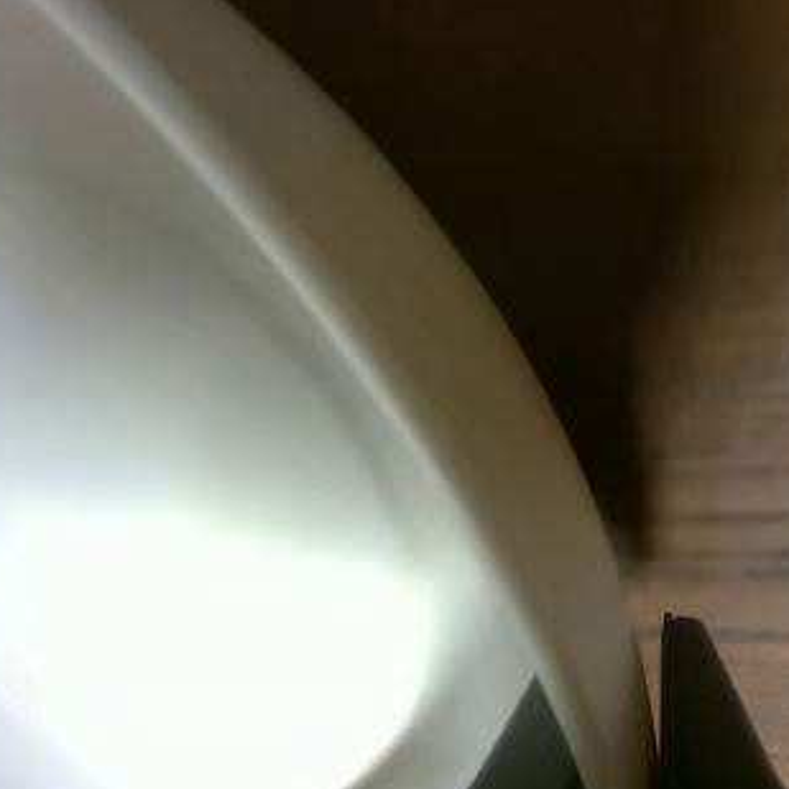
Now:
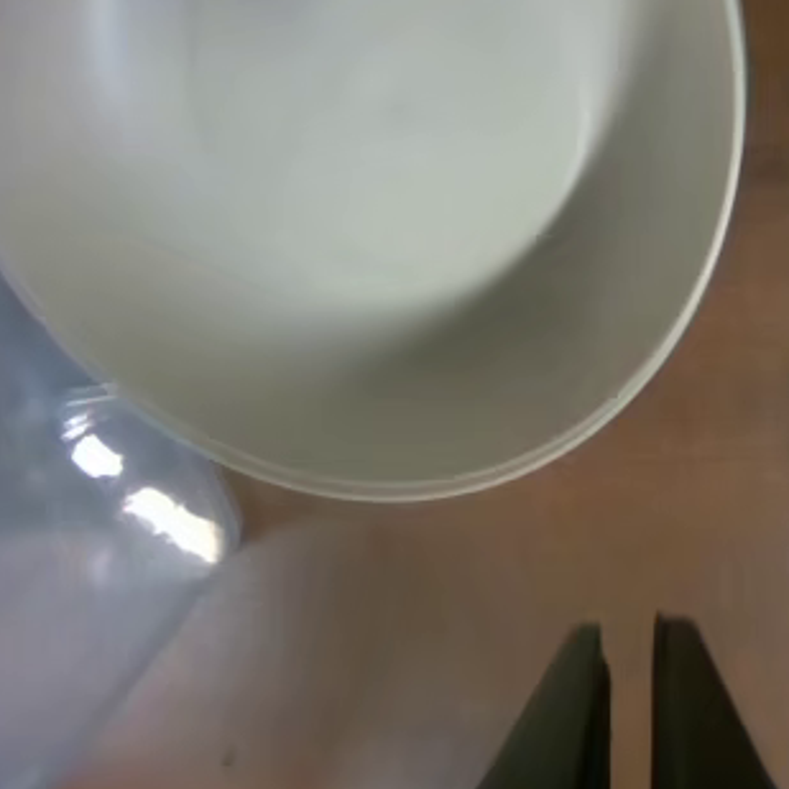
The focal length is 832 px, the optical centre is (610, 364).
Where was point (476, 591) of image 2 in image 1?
out of view
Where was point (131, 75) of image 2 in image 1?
out of view
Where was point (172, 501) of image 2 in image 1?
out of view
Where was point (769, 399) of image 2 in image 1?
out of view
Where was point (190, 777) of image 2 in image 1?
out of view
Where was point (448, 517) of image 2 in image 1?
out of view
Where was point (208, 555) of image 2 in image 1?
out of view
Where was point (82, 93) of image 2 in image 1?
out of view
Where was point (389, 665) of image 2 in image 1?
out of view
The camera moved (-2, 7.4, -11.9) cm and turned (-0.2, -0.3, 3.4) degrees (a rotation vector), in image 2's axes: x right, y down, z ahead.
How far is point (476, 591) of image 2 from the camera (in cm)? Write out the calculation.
In image 1: out of view, so can't triangulate
Depth: about 29.4 cm
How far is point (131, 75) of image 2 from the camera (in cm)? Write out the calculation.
In image 1: out of view, so can't triangulate
Depth: about 23.4 cm
